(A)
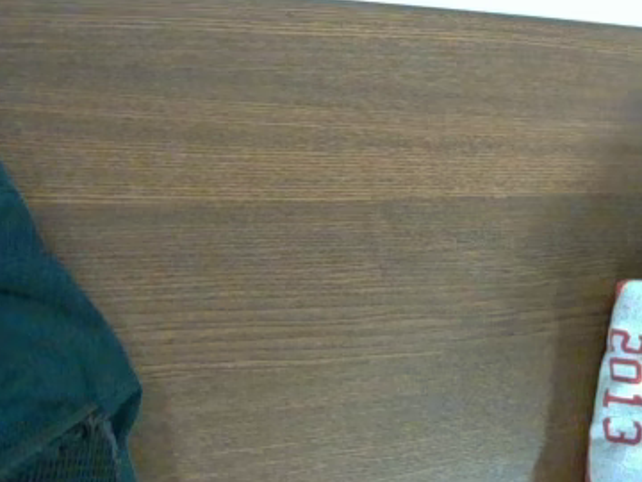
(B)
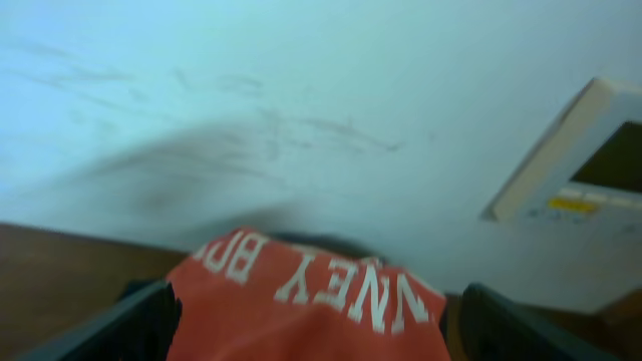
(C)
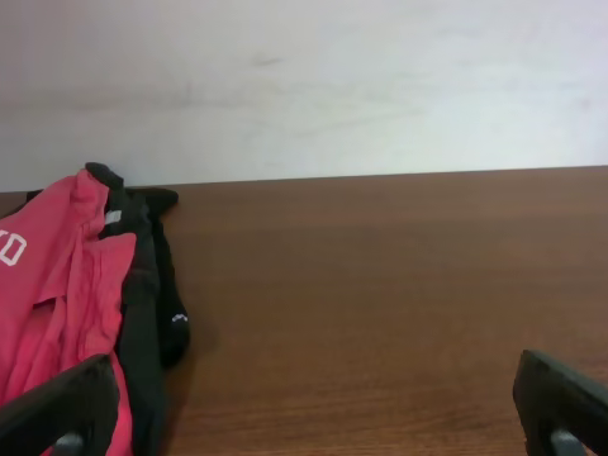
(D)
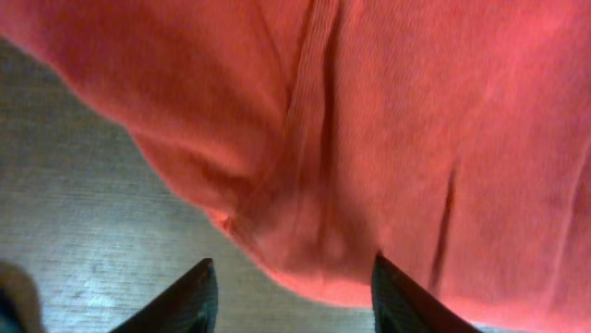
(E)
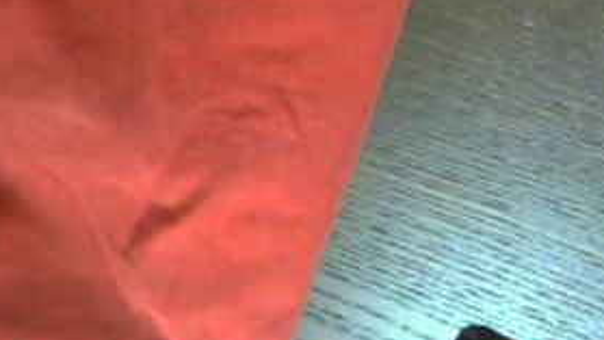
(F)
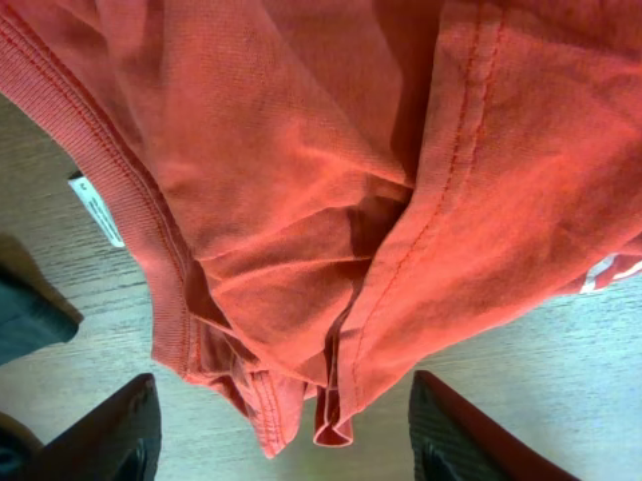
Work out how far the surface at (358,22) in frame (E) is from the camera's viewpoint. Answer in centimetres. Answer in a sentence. It's about 15.4 cm away.
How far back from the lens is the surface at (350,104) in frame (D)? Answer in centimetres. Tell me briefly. 9.4 cm, roughly.
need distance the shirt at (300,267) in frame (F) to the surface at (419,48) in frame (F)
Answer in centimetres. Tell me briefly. Somewhere around 7.5 cm.
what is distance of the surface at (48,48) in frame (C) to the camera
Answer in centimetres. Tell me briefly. Around 53.7 cm.
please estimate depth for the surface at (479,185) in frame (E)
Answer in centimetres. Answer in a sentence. It's about 20.2 cm away.
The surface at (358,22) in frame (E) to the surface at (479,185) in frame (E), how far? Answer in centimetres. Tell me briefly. Looks like 6.9 cm.
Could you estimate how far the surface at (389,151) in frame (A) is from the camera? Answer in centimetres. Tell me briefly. Looks like 39.9 cm.
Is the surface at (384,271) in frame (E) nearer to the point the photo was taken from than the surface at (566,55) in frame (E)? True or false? False.
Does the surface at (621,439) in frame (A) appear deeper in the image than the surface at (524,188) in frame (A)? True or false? False.
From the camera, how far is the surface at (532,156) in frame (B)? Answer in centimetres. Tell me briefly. 23.5 cm.
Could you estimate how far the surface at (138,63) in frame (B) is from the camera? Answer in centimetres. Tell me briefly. 20.6 cm from the camera.
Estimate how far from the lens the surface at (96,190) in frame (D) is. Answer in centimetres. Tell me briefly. 11.0 cm or so.
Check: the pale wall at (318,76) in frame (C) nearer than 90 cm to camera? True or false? True.
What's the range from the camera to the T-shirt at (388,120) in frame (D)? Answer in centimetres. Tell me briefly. Approximately 9.6 cm.
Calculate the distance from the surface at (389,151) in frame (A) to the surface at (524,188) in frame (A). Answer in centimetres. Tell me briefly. Estimated: 10.6 cm.
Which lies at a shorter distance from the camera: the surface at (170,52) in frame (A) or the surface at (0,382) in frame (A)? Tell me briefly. The surface at (0,382) in frame (A), I think.
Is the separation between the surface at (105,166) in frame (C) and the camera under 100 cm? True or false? True.
